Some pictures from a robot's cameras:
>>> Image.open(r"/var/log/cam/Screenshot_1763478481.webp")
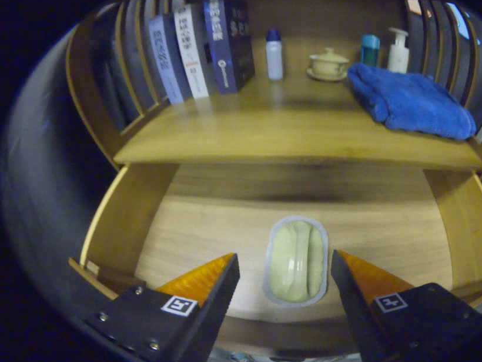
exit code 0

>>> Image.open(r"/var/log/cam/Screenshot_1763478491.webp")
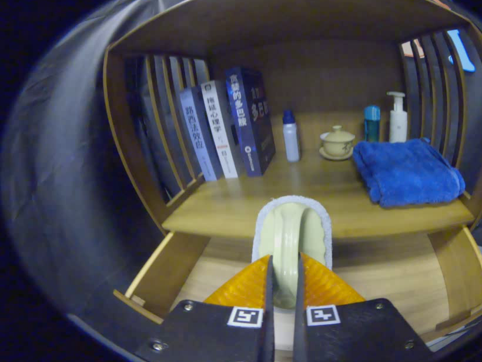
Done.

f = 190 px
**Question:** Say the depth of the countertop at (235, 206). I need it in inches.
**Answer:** ~12.8 inches.

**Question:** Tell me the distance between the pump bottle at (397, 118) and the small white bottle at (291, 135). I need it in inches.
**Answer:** ~10.0 inches.

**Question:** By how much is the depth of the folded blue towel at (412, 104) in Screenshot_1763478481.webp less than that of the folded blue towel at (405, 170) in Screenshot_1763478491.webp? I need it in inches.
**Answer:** 2.6 inches.

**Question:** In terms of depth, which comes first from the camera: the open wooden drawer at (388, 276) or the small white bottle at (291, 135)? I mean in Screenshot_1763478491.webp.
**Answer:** The open wooden drawer.

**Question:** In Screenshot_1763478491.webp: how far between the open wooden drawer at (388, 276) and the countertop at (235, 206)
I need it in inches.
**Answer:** ~12.0 inches.

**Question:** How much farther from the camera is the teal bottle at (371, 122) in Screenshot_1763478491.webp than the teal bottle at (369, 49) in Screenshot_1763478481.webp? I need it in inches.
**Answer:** 4.2 inches.

